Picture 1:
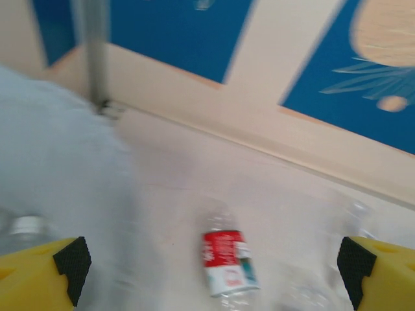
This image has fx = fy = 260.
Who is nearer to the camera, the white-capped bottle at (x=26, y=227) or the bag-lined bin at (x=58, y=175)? The bag-lined bin is nearer the lens.
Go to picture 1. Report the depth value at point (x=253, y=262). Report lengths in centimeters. Looks like 44.0 cm.
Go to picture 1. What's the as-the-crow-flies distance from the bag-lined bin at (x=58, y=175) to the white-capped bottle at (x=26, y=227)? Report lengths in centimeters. Roughly 9.5 cm.
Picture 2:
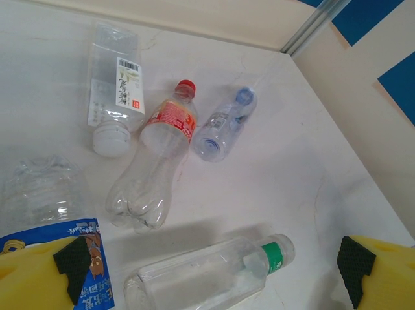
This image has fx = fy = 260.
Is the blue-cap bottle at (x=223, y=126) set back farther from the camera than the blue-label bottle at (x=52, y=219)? Yes.
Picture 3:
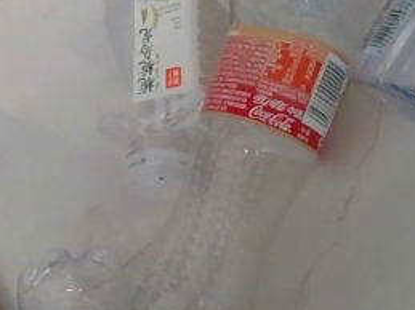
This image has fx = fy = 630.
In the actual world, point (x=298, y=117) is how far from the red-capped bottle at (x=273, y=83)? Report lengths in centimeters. The distance is about 1.9 cm.
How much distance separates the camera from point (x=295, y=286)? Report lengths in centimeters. Approximately 31.1 cm.
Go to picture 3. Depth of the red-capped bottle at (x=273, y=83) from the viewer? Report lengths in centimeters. The camera is 28.5 cm from the red-capped bottle at (x=273, y=83).
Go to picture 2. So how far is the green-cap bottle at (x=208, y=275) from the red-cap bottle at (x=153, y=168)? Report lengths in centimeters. Around 11.8 cm, point to point.
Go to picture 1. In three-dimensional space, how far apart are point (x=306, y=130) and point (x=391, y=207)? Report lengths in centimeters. approx 29.6 cm
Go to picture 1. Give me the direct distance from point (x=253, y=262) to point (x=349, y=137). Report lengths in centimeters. Straight line: 34.3 cm.
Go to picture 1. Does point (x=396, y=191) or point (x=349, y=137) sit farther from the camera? Point (x=396, y=191), I'd say.
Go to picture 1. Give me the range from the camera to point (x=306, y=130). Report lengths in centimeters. Around 56.7 cm.
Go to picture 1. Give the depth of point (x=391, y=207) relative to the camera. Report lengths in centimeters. About 61.5 cm from the camera.
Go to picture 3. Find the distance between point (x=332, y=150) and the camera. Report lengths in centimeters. 32.2 cm from the camera.
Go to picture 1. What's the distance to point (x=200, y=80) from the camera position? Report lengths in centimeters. Its depth is about 53.1 cm.
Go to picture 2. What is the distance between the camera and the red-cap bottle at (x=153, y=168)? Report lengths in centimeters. The red-cap bottle at (x=153, y=168) sits about 26.7 cm away.
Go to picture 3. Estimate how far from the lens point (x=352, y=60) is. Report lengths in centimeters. The depth is 30.0 cm.
